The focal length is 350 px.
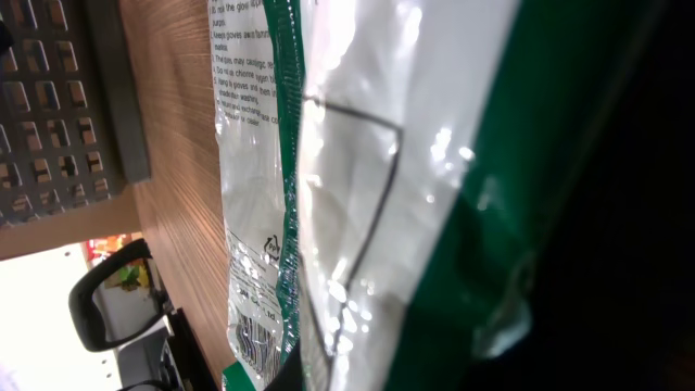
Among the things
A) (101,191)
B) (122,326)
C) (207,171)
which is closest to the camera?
(207,171)

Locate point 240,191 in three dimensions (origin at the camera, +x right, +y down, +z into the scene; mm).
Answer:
(-37, -1, 127)

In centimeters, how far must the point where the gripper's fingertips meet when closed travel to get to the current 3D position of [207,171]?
14.1

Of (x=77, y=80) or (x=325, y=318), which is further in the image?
(x=77, y=80)

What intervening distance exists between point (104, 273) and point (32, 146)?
1312 millimetres

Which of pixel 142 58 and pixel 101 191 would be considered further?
pixel 101 191

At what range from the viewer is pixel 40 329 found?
2.23 m

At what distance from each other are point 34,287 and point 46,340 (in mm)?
396

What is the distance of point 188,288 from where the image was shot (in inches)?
14.56

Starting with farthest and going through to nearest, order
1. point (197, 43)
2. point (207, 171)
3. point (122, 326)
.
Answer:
point (122, 326) → point (207, 171) → point (197, 43)

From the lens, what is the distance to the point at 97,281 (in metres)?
1.34

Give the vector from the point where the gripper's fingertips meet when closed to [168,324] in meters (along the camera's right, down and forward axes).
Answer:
(-0.223, 0.130, 0.350)

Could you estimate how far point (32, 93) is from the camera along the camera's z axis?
326 mm

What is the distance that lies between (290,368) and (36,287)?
2878 millimetres

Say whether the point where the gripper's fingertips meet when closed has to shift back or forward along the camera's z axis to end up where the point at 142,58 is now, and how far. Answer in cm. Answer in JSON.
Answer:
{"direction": "forward", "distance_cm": 20.5}

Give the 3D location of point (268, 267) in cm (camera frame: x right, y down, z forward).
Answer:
(-2.5, 2.4, 11.7)

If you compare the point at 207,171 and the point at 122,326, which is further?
the point at 122,326

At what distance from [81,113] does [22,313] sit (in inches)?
103.46

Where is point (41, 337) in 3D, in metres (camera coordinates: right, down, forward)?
(-1.949, 0.920, 2.250)

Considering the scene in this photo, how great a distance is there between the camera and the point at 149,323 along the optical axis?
169.9 cm

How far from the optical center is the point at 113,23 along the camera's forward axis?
352mm

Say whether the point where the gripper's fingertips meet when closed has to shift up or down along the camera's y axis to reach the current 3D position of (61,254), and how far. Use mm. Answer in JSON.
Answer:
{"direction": "down", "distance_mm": 341}

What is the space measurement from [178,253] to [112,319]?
1648 millimetres

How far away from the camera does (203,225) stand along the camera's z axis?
0.24m

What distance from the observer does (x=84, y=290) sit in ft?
4.17

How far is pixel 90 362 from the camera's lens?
8.069 ft

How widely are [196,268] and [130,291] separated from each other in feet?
6.63
